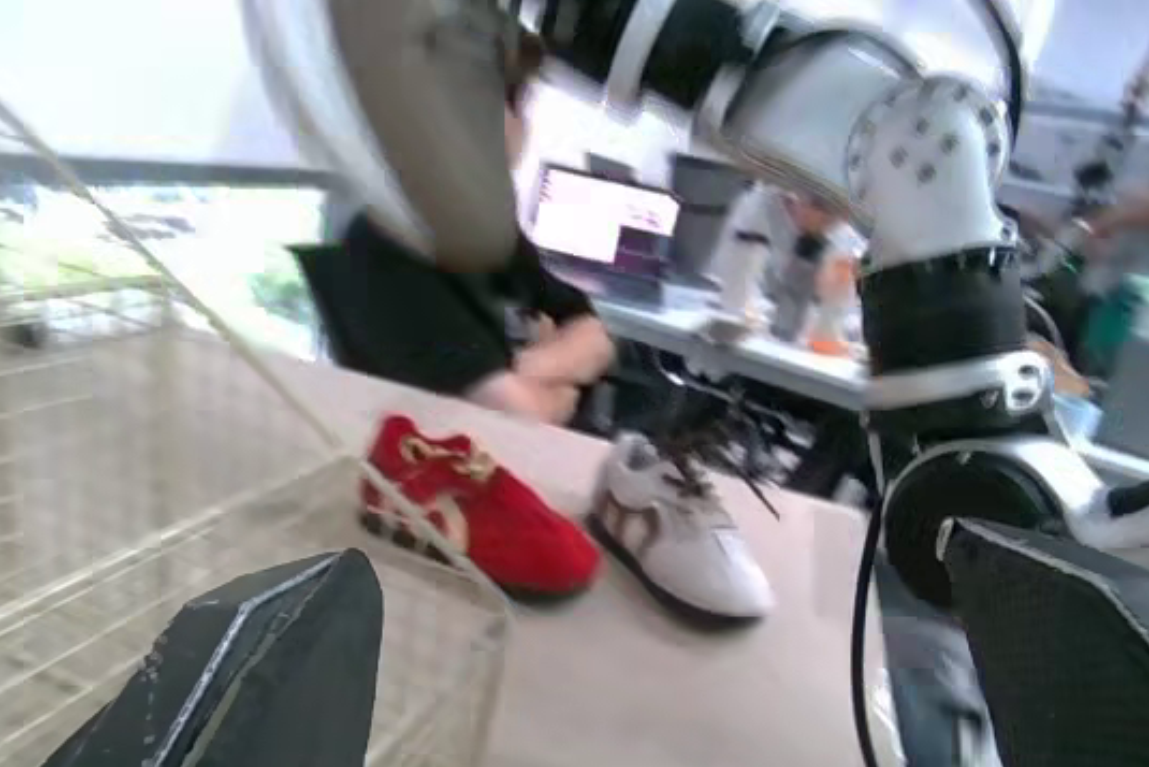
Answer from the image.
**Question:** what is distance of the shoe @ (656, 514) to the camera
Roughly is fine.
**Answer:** 51 centimeters

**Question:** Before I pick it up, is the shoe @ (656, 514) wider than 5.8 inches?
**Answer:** No

